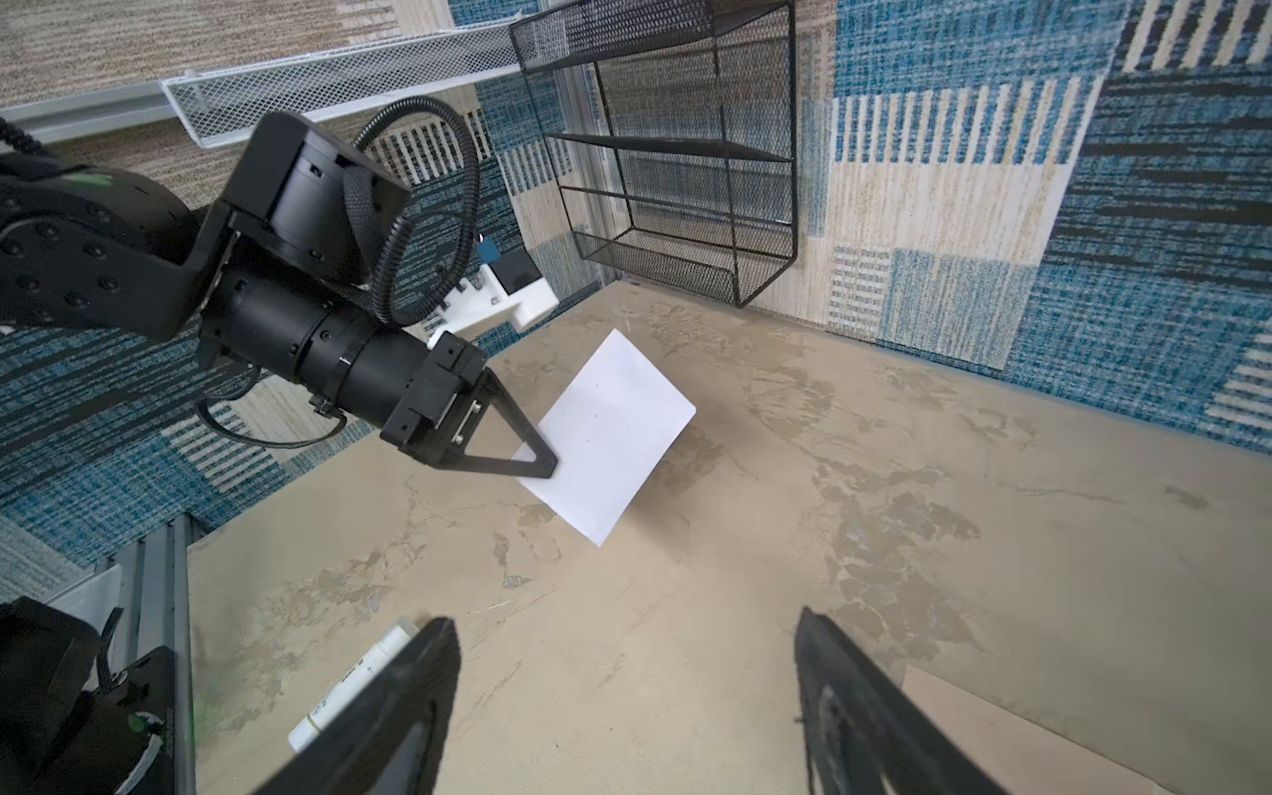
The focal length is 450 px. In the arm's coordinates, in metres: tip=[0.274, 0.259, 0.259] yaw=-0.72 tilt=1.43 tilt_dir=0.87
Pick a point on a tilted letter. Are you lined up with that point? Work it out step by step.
Tilted letter: at (614, 435)
Going straight down, the gripper lands: below the picture
Gap right in the picture ≈ -0.027 m
Gap up in the picture ≈ 0.197 m
Picture right, in the arm's axes = (cos(yaw), sin(yaw)) = (cos(-0.72), sin(-0.72)) = (0.752, -0.659)
Picture up, in the arm's axes = (-sin(yaw), cos(yaw)) = (0.659, 0.752)
Move = gap right × picture right + gap up × picture up = -0.027 × (0.752, -0.659) + 0.197 × (0.659, 0.752) = (0.110, 0.166) m
Goal = tip + move = (0.274, 0.259) + (0.110, 0.166) = (0.384, 0.425) m
Length of the move = √(0.110² + 0.166²) = 0.199 m
Lined up (within 0.02 m)? 0.199 ≥ 0.02, so no
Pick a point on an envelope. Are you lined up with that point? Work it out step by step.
Envelope: at (998, 730)
Going straight down, the gripper lands: below the picture
Gap right in the picture ≈ 0.176 m
Gap up in the picture ≈ 0.057 m
Picture right, in the arm's axes = (cos(yaw), sin(yaw)) = (cos(-0.72), sin(-0.72)) = (0.752, -0.659)
Picture up, in the arm's axes = (-sin(yaw), cos(yaw)) = (0.659, 0.752)
Move = gap right × picture right + gap up × picture up = 0.176 × (0.752, -0.659) + 0.057 × (0.659, 0.752) = (0.170, -0.073) m
Goal = tip + move = (0.274, 0.259) + (0.170, -0.073) = (0.444, 0.186) m
Length of the move = √(0.170² + (-0.073)²) = 0.185 m
Lined up (within 0.02 m)? 0.185 ≥ 0.02, so no
